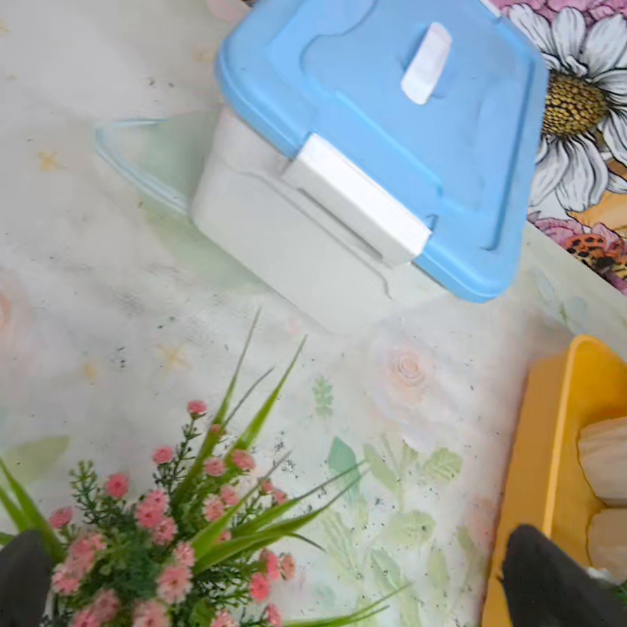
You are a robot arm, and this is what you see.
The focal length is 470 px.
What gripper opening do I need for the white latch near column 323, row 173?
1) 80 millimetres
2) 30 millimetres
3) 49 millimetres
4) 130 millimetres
2
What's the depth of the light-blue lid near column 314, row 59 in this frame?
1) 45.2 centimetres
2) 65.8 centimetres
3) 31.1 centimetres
3
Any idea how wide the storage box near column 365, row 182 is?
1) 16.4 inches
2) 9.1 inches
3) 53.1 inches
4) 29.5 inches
2
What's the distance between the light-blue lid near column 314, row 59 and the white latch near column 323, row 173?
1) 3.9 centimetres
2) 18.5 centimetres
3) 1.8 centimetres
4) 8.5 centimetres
4
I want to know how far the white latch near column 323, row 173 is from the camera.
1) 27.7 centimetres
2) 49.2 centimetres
1
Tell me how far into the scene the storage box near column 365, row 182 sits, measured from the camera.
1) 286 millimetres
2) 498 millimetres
1
